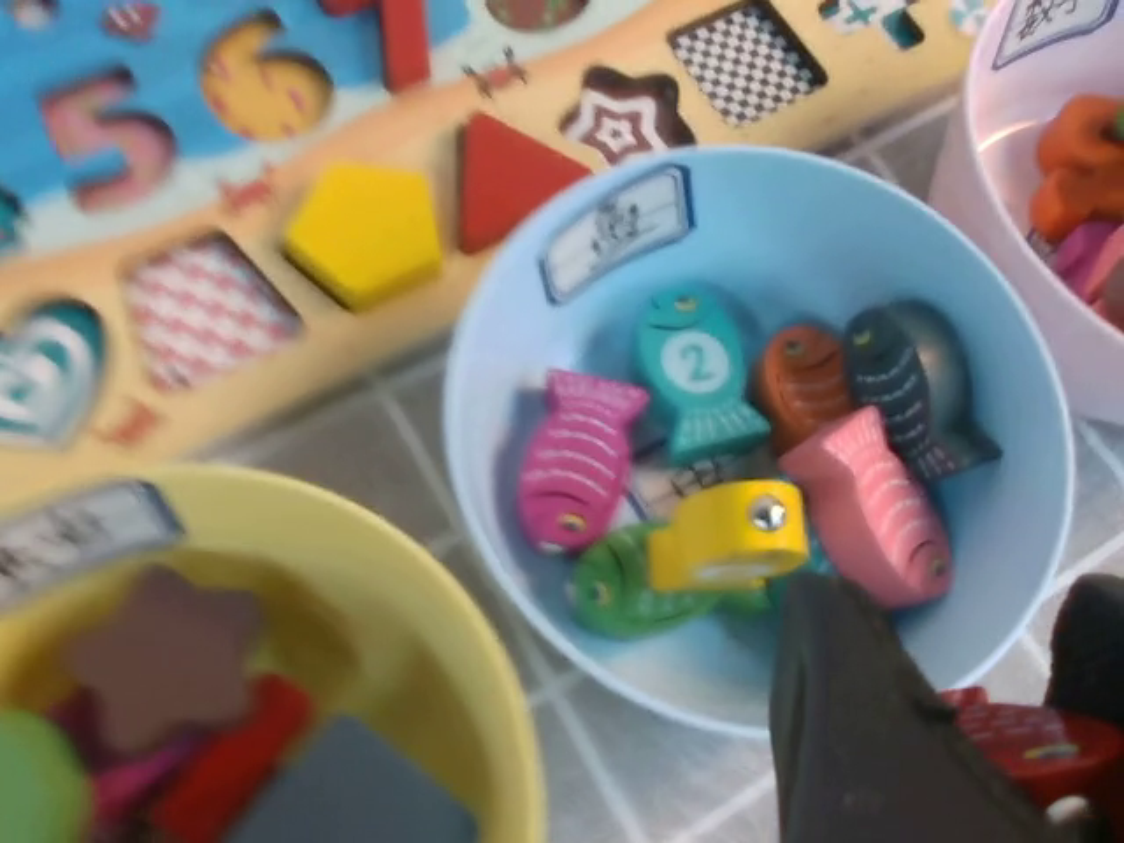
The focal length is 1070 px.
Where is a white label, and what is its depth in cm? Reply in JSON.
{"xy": [645, 215], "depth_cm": 23.2}
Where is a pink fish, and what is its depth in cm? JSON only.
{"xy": [575, 464], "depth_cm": 22.6}
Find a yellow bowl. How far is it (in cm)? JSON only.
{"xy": [376, 631], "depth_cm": 20.7}
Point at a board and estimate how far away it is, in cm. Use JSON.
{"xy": [165, 148], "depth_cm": 26.2}
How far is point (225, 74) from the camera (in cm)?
27.1
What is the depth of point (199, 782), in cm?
19.3
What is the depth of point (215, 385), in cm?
23.8
